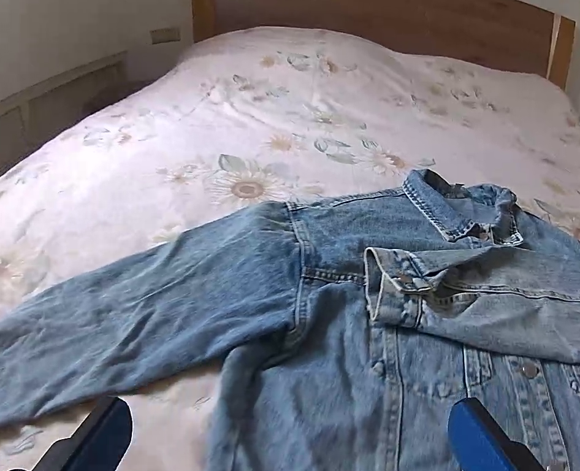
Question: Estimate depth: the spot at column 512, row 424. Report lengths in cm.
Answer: 24.2

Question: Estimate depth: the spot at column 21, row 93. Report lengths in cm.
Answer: 117.8

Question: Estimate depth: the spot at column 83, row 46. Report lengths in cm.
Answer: 146.0

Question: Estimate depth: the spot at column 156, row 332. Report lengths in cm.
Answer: 31.8

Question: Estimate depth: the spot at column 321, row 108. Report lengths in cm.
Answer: 90.5

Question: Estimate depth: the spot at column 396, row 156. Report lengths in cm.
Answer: 67.6

